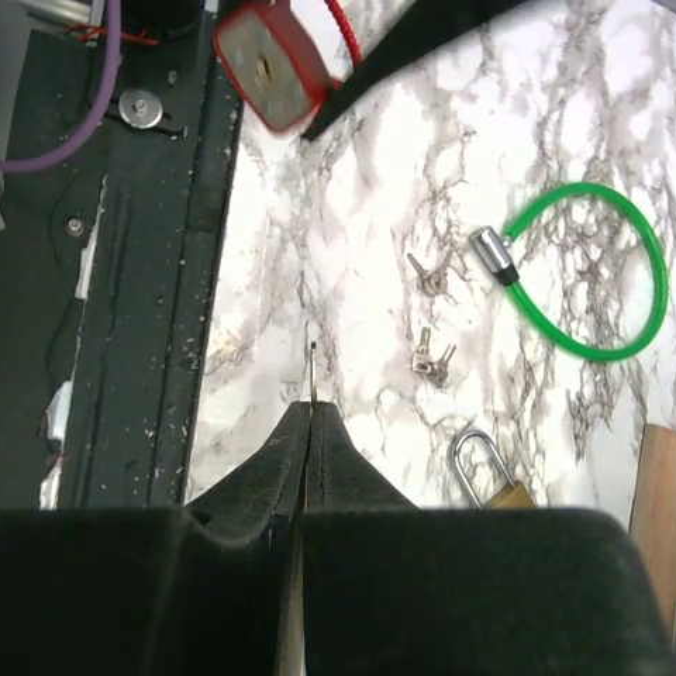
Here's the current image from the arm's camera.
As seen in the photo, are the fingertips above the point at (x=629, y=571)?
Yes.
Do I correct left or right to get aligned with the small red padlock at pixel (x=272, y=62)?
Left.
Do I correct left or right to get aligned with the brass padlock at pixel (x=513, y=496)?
Right.
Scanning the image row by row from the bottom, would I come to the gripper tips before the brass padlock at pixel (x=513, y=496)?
No.
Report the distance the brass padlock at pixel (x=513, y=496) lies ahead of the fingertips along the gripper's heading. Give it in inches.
Approx. 5.2 inches.
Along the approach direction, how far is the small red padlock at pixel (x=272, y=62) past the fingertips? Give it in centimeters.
Approx. 8.0 centimeters.
